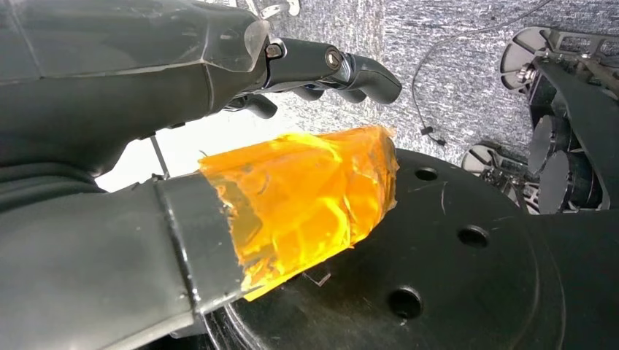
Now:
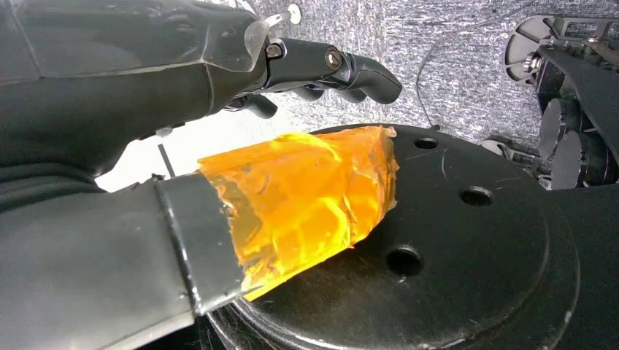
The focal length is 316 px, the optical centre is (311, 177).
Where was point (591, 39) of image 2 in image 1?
[584, 55]
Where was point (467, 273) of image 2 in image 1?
[463, 317]
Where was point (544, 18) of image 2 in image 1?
[541, 30]
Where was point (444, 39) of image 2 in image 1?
[442, 43]
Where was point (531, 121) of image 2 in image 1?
[521, 129]
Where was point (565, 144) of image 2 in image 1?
[554, 164]
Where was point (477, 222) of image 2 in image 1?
[474, 264]
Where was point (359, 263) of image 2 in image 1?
[362, 303]
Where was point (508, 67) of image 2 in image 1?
[503, 75]
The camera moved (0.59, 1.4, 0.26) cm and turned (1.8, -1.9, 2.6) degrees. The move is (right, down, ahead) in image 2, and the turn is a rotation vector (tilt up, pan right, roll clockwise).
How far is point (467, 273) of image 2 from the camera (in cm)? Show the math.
Same point in image 1: (463, 317)
Lens distortion: small
With the camera's turn undone = (463, 317) rotated by (-1.8, 1.9, -2.6) degrees = (485, 324)
Disparity in y = 324 - 273 = 51 px
Pixels from centre = 324 - 177 = 147 px
Depth = (focal length * move down - pixels from centre * move ahead) / disparity = (316 * 1.4 - 147 * 0.26) / 51 = (442.4 - 38.22) / 51 = 404.18 / 51 = 7.9 cm
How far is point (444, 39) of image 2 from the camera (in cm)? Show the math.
Same point in image 1: (442, 43)
Lens distortion: small
With the camera's turn undone = (442, 43) rotated by (-1.8, 1.9, -2.6) degrees = (447, 47)
Disparity in y = 47 - 39 = 8 px, too small to triangulate
Estimated depth ≈ 66.8 cm
